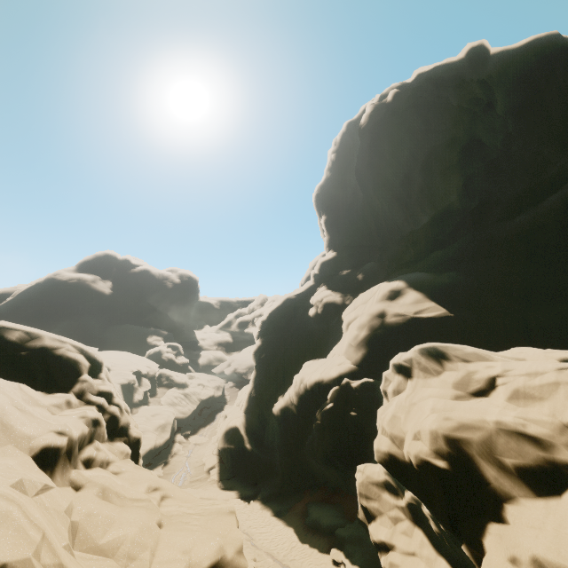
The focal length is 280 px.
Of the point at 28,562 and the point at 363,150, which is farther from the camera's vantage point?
the point at 363,150

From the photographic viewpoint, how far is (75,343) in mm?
9875

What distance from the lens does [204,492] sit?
89.6ft

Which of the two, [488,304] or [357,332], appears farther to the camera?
[357,332]

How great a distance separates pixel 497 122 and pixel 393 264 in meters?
17.5

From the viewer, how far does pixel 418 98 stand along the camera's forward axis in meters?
30.5

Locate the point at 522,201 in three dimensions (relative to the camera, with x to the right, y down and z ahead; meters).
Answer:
(22.83, -7.95, 27.20)

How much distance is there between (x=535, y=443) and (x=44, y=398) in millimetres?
13136

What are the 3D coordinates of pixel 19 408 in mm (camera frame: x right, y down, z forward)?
(-5742, 2712, 6176)

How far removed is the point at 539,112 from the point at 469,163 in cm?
980

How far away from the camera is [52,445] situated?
233 inches

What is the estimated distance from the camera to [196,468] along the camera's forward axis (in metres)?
32.5

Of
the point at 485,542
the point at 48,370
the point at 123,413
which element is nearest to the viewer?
the point at 485,542

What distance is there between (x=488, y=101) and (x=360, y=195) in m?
15.3

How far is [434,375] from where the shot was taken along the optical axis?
1128 centimetres

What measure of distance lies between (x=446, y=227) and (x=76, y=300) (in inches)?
2939

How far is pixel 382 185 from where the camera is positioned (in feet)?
109

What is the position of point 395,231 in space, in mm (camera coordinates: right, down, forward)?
(13678, -6485, 34875)

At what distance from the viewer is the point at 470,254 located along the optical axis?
82.5 ft

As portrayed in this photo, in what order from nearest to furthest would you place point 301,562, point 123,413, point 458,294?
point 123,413
point 301,562
point 458,294

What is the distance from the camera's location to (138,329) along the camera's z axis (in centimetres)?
6900

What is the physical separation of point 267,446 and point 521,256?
28615 millimetres

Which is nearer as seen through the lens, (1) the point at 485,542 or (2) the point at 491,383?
(1) the point at 485,542
